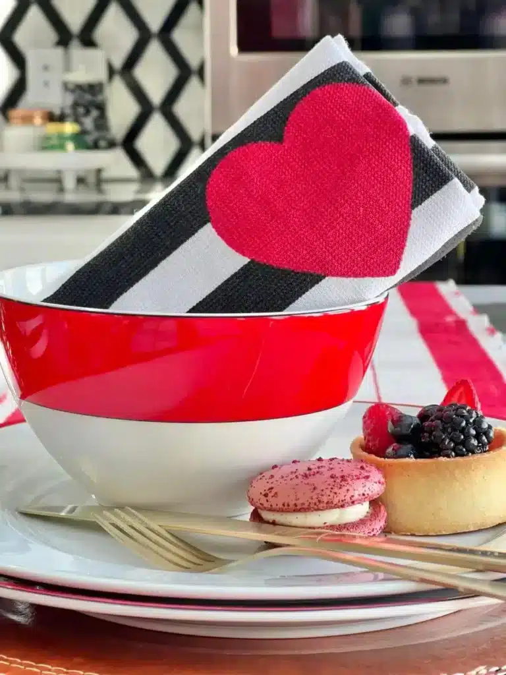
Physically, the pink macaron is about 0.044 m in length.
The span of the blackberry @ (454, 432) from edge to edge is 0.027 m.
